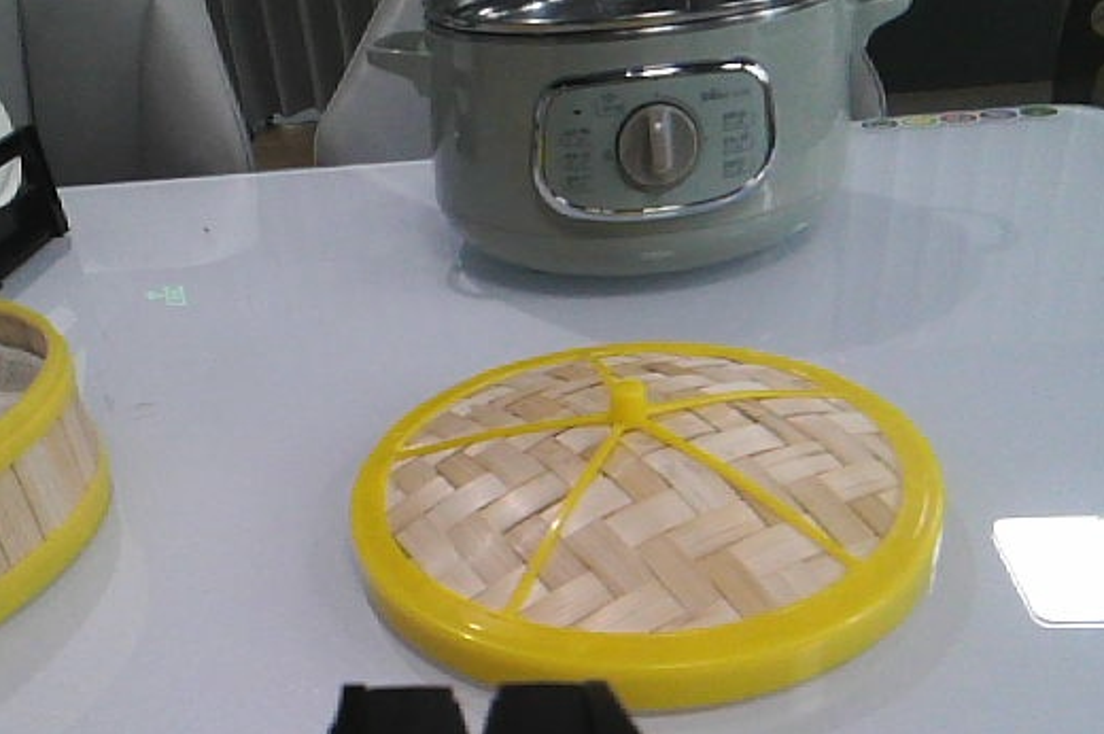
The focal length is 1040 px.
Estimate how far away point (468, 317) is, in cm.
59.1
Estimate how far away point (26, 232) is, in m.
0.751
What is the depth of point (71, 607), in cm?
40.3
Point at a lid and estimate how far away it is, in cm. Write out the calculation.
Position in the image: (686, 525)
Opposite edges: (353, 526), (939, 526)
Apparent size = 939 - 353 = 586 px
True size ≈ 20.7 cm
Depth = focal length · true size / apparent size = 1040 · 20.7 / 586 = 36.7 cm
